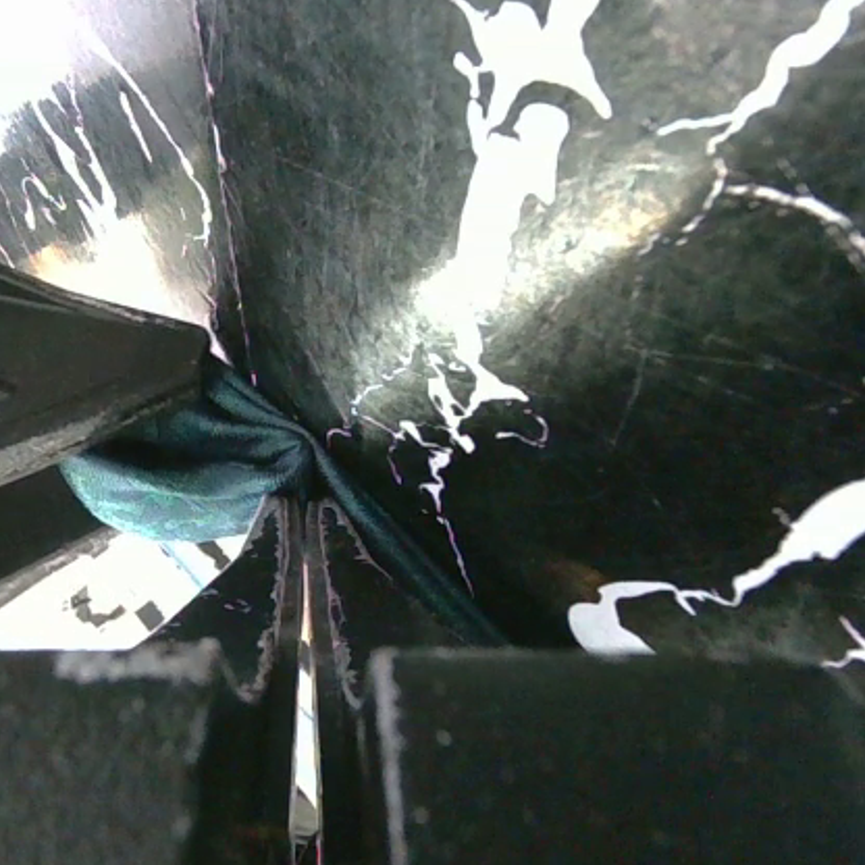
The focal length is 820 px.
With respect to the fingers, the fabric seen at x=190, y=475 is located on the left.
